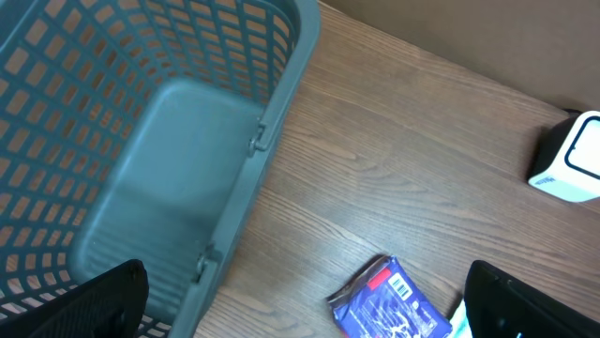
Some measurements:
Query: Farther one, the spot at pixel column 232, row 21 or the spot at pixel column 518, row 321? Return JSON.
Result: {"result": "spot at pixel column 232, row 21"}
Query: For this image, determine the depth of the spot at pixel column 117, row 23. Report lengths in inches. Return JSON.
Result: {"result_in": 14.6}
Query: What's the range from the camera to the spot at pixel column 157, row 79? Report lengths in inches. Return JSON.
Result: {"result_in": 20.0}
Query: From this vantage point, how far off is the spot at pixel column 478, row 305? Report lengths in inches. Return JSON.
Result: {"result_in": 3.1}
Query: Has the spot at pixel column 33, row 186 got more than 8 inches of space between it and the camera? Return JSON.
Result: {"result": true}
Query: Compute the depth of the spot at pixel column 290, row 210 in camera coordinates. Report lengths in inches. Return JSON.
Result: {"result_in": 20.0}
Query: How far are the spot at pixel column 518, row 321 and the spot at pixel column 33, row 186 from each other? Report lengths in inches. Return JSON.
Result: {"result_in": 19.4}
